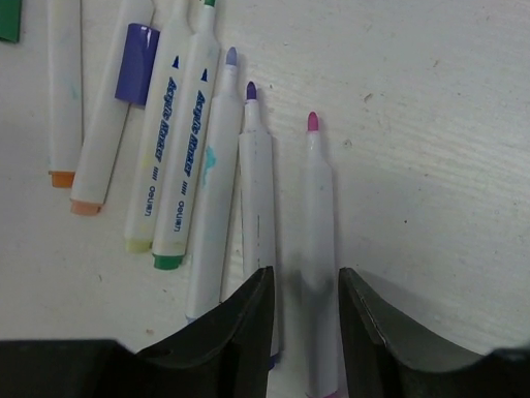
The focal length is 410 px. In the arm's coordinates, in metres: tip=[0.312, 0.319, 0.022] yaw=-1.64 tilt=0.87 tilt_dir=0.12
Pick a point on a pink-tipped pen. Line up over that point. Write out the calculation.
Pink-tipped pen: at (319, 218)
Where the gripper would land: (307, 261)
Offset right in the picture ≈ 0.005 m
Offset up in the picture ≈ 0.016 m
Picture right, in the arm's axes = (cos(yaw), sin(yaw)) = (cos(-1.64), sin(-1.64)) = (-0.069, -0.998)
Picture up, in the arm's axes = (-sin(yaw), cos(yaw)) = (0.998, -0.069)
Move = offset right · picture right + offset up · picture up = 0.005 · (-0.069, -0.998) + 0.016 · (0.998, -0.069) = (0.016, -0.006) m
New position = tip + move = (0.312, 0.319) + (0.016, -0.006) = (0.328, 0.313) m
Distance to move = √(0.016² + (-0.006)²) = 0.017 m
Lined up already (within 0.02 m)? 0.017 < 0.02, so yes
